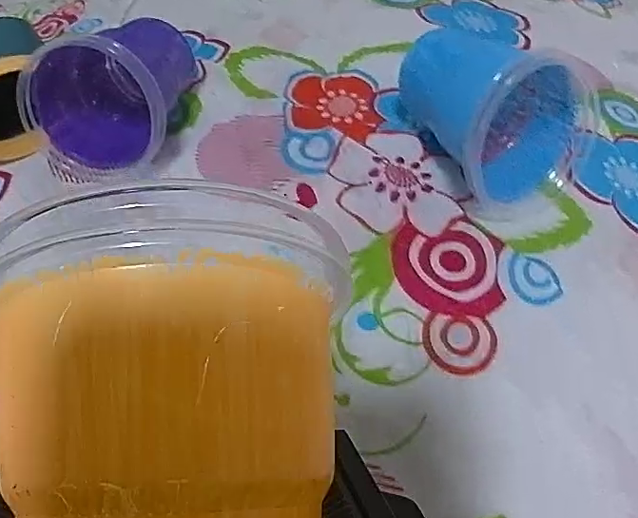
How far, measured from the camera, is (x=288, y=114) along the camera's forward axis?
31.2cm

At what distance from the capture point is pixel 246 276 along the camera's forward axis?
0.088 meters

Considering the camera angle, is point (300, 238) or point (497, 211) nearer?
point (300, 238)

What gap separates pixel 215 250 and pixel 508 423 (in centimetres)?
14.9

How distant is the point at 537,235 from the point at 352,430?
128mm

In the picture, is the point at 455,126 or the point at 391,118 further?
the point at 391,118

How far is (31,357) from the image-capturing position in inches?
3.19

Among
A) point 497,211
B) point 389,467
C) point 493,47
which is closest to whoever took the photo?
point 389,467

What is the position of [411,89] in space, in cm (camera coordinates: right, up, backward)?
(4.8, 8.1, -27.6)

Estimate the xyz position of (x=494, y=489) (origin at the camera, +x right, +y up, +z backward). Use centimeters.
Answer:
(6.2, -7.4, -18.0)

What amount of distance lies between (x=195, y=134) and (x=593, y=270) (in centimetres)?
21.0

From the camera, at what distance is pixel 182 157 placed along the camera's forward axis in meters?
0.290

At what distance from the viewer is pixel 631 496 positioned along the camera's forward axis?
0.577 feet

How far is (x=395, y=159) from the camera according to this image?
0.287 m

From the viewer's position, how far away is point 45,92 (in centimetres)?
26.6

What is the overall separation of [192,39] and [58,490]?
35.9cm

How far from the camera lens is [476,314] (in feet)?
0.743

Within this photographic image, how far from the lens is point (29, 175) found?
0.284 metres

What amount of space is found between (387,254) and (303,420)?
16.1 centimetres

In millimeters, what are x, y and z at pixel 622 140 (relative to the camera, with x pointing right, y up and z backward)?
(182, 69, -307)

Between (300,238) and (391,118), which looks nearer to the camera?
(300,238)

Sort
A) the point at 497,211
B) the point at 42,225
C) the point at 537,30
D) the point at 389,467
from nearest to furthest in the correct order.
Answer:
the point at 42,225 < the point at 389,467 < the point at 497,211 < the point at 537,30

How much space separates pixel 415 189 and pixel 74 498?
22.4 cm
